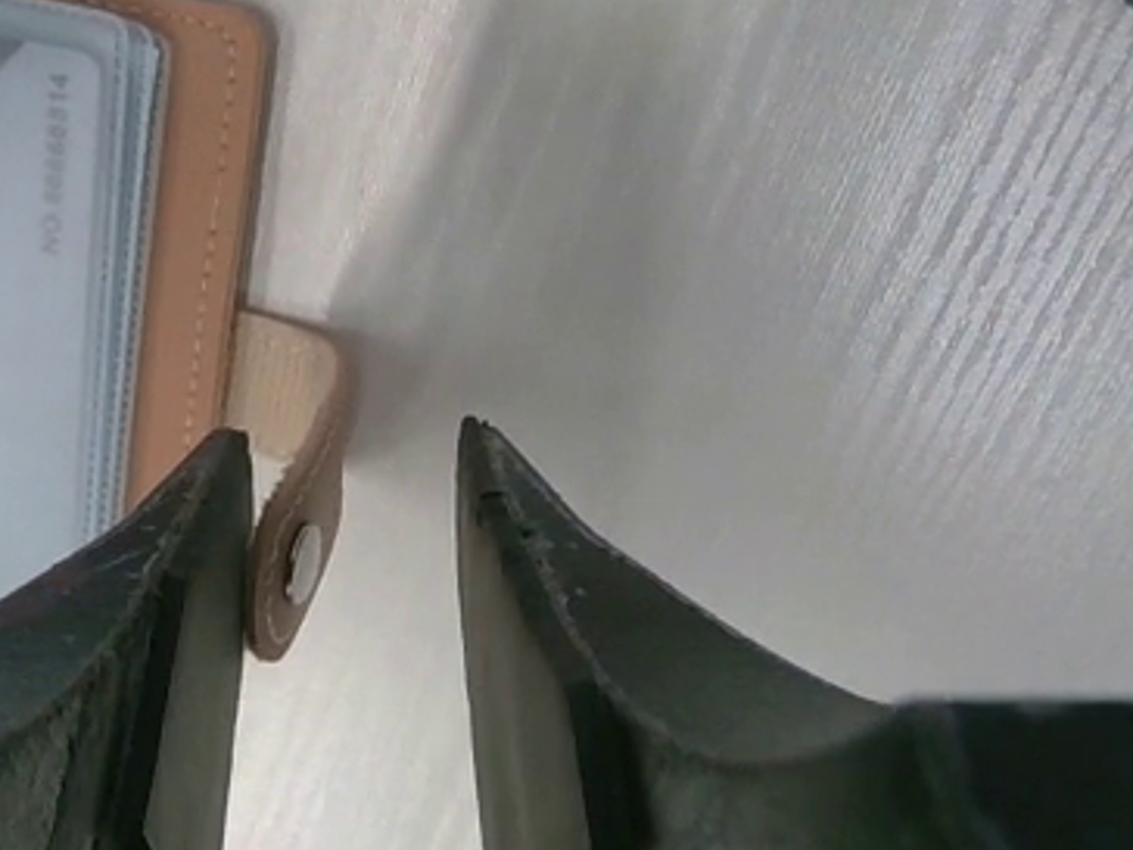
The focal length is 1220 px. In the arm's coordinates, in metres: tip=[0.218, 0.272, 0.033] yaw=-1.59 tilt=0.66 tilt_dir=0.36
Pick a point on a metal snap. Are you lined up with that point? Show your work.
Metal snap: pixel (303, 565)
Where the gripper would land, going straight down: (401, 392)
Error right in the image ≈ -0.005 m
Error up in the image ≈ -0.013 m
Image right, in the arm's axes = (cos(yaw), sin(yaw)) = (cos(-1.59), sin(-1.59)) = (-0.019, -1.000)
Image up, in the arm's axes = (-sin(yaw), cos(yaw)) = (1.000, -0.019)
Move = error right × image right + error up × image up = -0.005 × (-0.019, -1.000) + (-0.013) × (1.000, -0.019) = (-0.013, 0.005) m
New position = tip + move = (0.218, 0.272) + (-0.013, 0.005) = (0.205, 0.277) m
Length of the move = √((-0.013)² + 0.005²) = 0.014 m
Lined up (within 0.02 m)? 0.014 < 0.02, so yes
